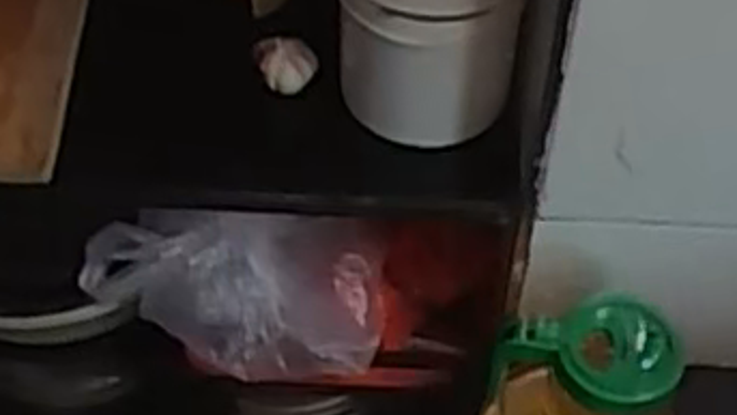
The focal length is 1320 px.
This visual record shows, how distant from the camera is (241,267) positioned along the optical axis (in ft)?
3.24

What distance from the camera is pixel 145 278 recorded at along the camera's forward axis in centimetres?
102.9

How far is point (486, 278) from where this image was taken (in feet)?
3.36

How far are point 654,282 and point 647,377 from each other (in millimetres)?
108

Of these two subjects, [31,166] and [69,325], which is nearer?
[31,166]

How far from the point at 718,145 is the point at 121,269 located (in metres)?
0.47

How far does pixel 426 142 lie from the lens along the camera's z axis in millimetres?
940

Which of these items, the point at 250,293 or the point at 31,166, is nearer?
the point at 31,166

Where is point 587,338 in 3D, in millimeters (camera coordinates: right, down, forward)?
(149, 89, 889)

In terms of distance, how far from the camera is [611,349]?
87.7 cm

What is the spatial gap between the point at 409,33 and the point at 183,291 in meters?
0.29

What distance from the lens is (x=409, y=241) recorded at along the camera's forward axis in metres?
1.02

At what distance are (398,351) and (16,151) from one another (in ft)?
1.09

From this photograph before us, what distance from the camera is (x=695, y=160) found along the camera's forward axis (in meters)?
0.86

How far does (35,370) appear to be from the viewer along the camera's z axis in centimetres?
129.7

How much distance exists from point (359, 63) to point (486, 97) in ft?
0.30

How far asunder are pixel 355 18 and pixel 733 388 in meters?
0.41

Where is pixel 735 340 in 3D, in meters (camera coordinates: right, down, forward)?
(0.278, 0.101, 0.984)

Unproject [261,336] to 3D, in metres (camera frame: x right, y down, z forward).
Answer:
(-0.083, 0.100, 1.016)

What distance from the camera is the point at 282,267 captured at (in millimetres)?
1020
